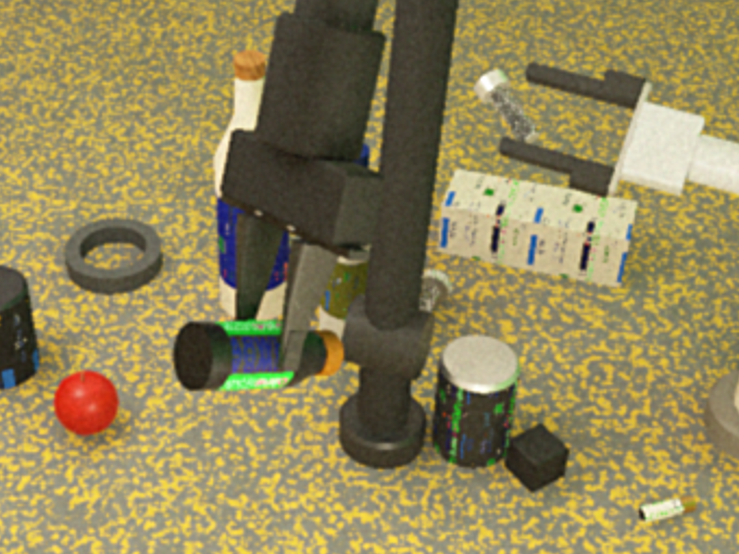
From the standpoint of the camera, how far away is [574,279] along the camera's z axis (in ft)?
4.755

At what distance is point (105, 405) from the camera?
1.208 meters

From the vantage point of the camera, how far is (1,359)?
1.247 m

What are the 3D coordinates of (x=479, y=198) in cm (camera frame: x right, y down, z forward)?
(12.2, -8.7, 144.6)

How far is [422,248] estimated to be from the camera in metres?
1.101

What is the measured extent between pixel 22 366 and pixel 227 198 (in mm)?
530

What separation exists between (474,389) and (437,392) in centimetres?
5.0

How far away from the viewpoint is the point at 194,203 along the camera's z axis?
5.031 ft

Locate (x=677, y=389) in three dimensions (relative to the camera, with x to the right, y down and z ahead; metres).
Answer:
(0.306, 0.113, 1.322)

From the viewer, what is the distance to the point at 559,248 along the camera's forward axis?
1.429 metres

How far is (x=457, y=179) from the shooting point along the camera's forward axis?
147.3 cm

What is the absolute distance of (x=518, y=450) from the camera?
1.199 meters

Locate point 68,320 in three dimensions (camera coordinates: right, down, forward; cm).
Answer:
(-32.3, 4.7, 136.3)

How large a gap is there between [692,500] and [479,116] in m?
0.672

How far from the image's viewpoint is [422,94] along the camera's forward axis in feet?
3.342
